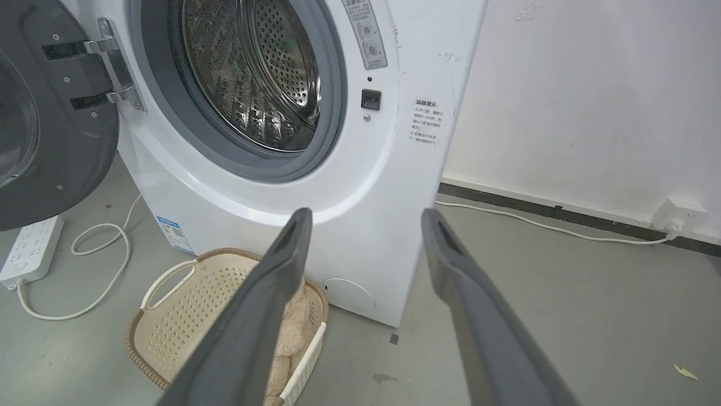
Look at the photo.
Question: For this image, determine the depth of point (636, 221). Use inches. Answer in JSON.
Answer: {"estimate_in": 30.4}

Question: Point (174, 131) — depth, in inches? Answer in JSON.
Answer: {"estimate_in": 18.5}

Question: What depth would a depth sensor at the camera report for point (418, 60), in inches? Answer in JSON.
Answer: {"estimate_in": 10.2}

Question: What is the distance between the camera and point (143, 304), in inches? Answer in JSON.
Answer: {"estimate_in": 17.5}

